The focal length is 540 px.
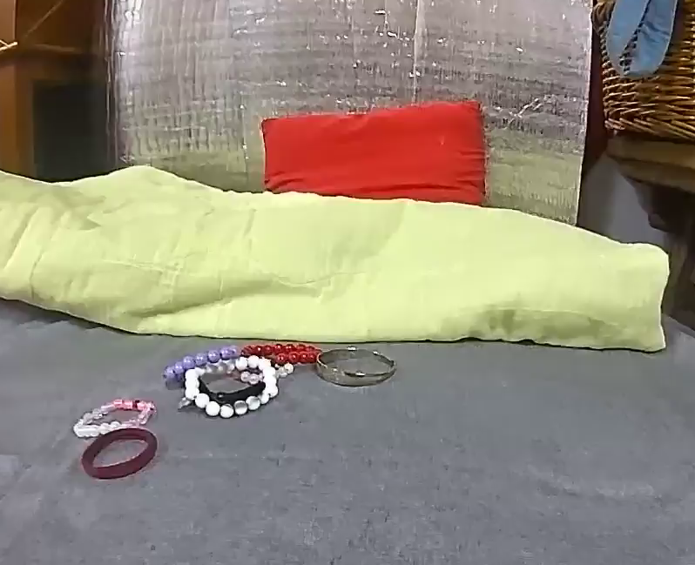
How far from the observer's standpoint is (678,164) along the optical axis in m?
0.671

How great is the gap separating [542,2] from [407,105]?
0.348 meters

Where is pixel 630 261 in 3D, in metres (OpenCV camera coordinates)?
(0.270, -0.036, 0.469)

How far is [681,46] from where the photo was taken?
0.570m

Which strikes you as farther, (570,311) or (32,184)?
(32,184)

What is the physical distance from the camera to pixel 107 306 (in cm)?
48.8

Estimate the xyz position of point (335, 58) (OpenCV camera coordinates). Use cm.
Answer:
(-2.1, -45.0, 99.7)

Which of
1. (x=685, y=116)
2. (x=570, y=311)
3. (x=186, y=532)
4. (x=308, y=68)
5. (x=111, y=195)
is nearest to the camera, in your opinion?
(x=186, y=532)

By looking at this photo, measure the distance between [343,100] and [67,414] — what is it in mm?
832

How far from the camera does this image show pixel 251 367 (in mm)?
392

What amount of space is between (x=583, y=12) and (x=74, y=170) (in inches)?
41.70

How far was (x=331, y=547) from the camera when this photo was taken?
225mm

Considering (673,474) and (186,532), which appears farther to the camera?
(673,474)

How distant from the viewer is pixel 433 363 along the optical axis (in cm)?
42.7

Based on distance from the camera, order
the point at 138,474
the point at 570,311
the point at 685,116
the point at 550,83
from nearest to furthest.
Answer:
the point at 138,474
the point at 570,311
the point at 685,116
the point at 550,83

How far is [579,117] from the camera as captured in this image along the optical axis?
36.57 inches

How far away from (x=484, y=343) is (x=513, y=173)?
61.4 centimetres

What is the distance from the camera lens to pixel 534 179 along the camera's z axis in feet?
3.228

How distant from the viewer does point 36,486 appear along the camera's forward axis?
264mm

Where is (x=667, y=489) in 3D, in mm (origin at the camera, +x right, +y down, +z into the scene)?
(201, 114, 271)

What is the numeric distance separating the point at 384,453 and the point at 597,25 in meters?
0.944

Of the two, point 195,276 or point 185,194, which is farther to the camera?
point 185,194

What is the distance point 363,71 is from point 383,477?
890 mm
